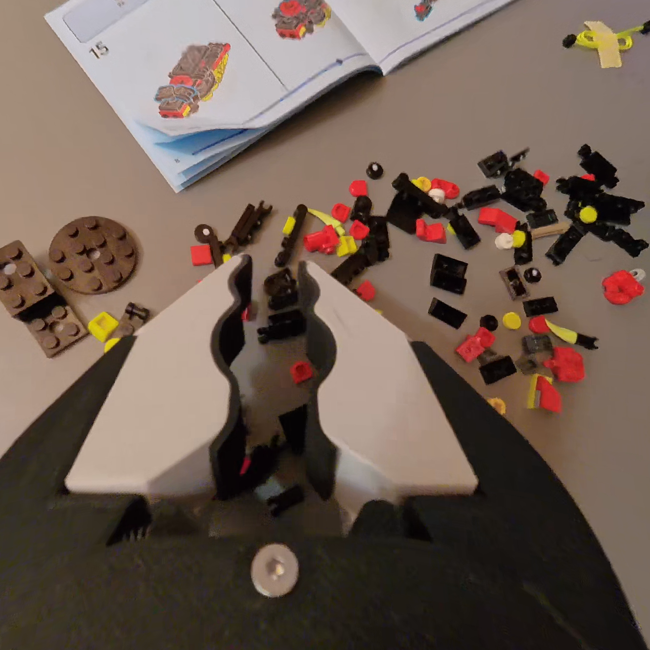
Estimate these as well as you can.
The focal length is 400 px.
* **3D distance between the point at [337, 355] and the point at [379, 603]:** 1.9 in
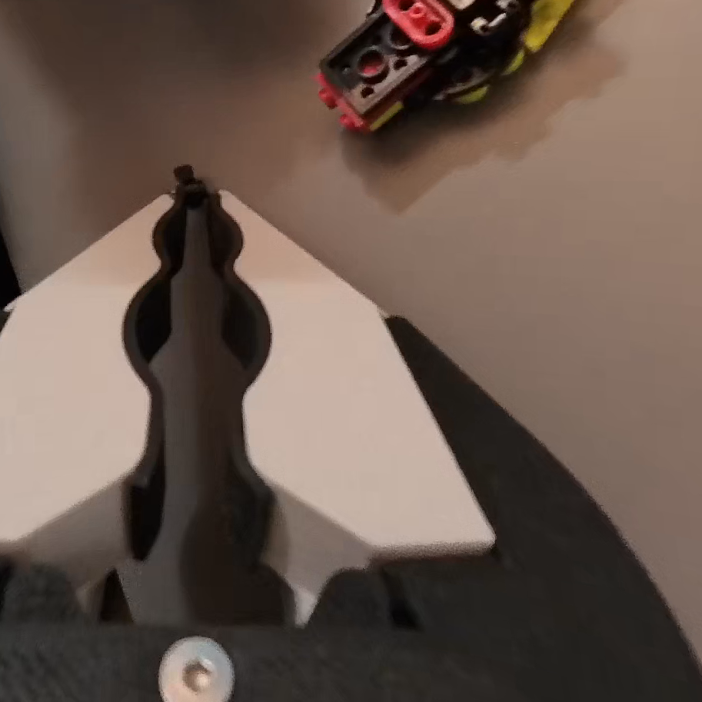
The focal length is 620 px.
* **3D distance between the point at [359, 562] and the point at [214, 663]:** 0.8 in
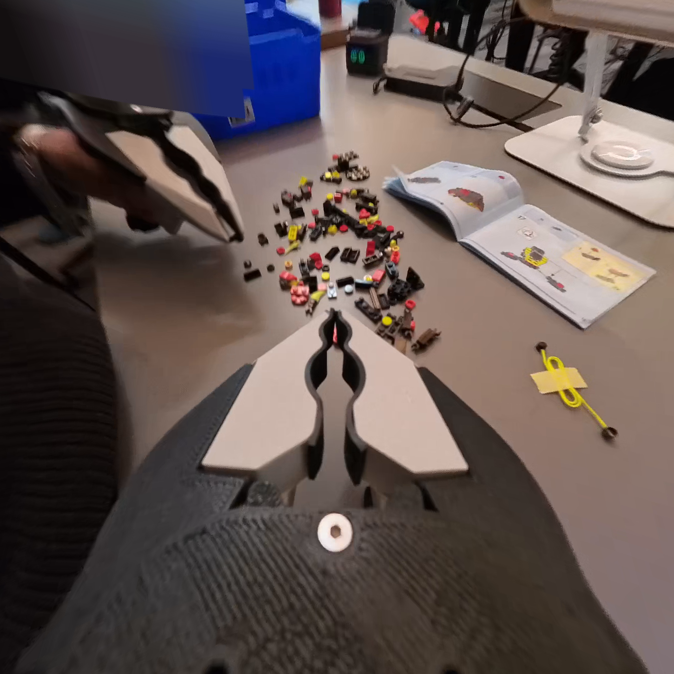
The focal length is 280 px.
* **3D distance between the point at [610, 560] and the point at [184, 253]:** 15.9 in
